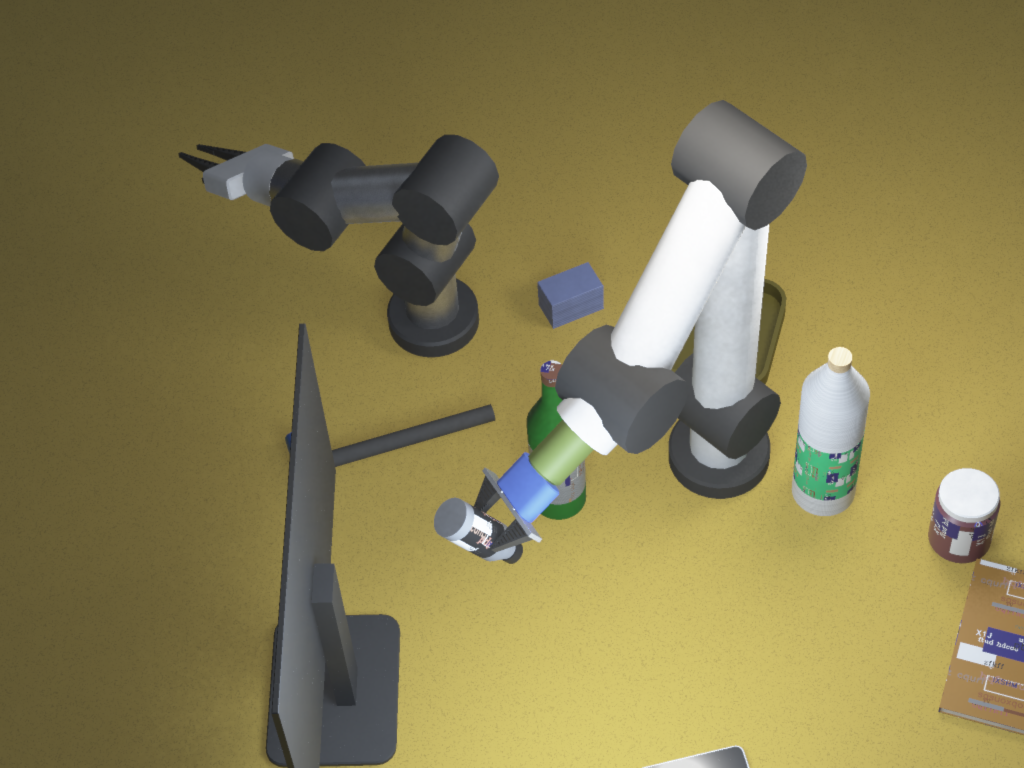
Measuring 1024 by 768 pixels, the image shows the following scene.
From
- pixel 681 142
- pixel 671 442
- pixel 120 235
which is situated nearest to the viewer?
pixel 681 142

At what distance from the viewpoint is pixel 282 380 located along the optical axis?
3156 millimetres

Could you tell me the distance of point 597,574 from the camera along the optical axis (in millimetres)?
2939

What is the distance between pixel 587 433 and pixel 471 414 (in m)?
0.537

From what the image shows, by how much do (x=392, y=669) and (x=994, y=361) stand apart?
98.2cm

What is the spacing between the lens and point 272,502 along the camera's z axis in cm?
303.3

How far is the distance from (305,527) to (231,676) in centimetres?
38.2

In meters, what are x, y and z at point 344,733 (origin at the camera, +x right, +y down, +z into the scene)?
(-0.218, 0.454, 2.807)

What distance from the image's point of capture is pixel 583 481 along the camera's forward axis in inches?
116.40

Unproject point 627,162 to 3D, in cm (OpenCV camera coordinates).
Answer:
(18.0, -34.6, 337.1)

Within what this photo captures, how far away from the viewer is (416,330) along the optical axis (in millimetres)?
3154

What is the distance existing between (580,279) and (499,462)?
0.311 metres

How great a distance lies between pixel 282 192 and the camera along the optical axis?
294.7cm

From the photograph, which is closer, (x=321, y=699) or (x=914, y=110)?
(x=321, y=699)

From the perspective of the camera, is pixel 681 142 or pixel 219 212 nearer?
pixel 681 142

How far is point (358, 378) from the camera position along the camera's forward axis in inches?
124.09

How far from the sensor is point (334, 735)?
280.6cm
